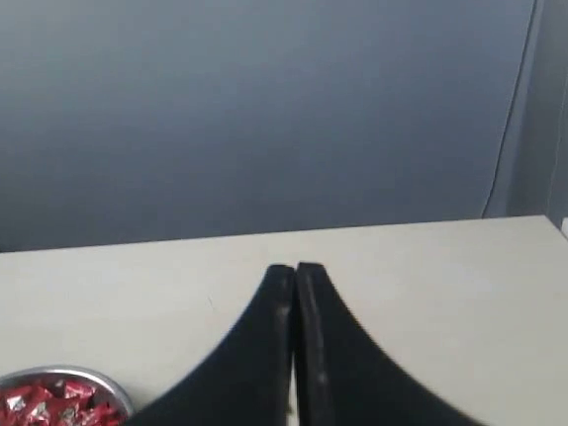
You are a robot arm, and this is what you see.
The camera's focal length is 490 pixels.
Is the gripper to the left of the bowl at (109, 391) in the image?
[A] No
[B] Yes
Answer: A
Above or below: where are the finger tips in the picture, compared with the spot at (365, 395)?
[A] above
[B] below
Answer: A
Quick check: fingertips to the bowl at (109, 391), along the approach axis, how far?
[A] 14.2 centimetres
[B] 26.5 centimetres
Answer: B
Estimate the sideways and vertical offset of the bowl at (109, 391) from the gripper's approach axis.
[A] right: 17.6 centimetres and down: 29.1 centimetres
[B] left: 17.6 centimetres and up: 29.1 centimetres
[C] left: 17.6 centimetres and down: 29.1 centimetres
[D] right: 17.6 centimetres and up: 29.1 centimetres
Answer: C
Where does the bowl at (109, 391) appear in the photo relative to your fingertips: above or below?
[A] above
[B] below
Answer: B
